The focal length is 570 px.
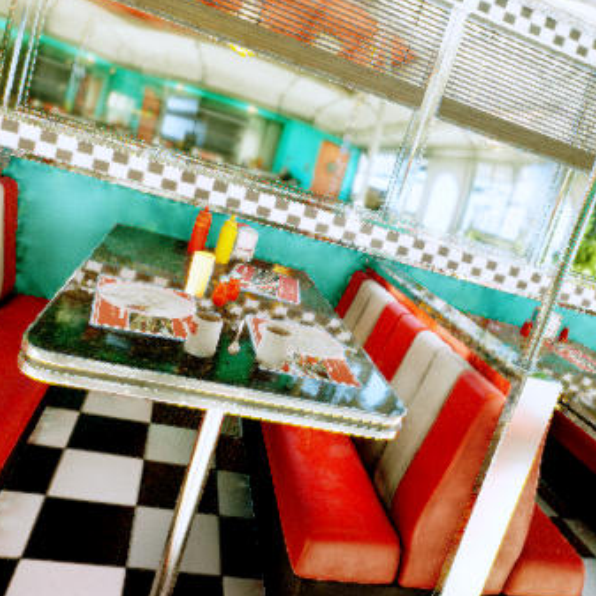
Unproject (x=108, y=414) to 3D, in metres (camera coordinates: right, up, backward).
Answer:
(-0.93, -0.57, -2.97)

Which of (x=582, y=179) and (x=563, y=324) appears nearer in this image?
(x=582, y=179)

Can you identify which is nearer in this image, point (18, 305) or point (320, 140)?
point (18, 305)

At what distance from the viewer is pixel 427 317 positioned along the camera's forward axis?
2.37 metres

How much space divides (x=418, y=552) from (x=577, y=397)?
990 millimetres

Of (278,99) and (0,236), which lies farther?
(278,99)

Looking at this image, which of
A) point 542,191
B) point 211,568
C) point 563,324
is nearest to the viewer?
point 211,568

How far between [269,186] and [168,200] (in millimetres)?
525

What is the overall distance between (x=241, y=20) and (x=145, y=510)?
2247 mm

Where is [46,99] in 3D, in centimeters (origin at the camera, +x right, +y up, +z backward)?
(-119, 96, -276)

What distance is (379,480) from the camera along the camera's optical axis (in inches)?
83.5

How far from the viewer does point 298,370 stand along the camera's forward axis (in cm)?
168

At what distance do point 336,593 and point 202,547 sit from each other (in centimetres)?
64

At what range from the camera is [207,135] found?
2.92 meters

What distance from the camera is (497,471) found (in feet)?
5.66

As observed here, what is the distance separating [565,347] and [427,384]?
166 cm

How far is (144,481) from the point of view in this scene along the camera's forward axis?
2.53 meters

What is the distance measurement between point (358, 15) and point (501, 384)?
6.84 feet

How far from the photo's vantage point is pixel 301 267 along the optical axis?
3168mm

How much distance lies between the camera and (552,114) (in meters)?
3.18

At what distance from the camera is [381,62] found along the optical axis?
288cm

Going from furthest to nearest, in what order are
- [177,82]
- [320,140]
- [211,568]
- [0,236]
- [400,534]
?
[320,140], [177,82], [0,236], [211,568], [400,534]

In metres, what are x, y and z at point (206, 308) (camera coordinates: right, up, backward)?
(-0.31, -0.03, -2.00)
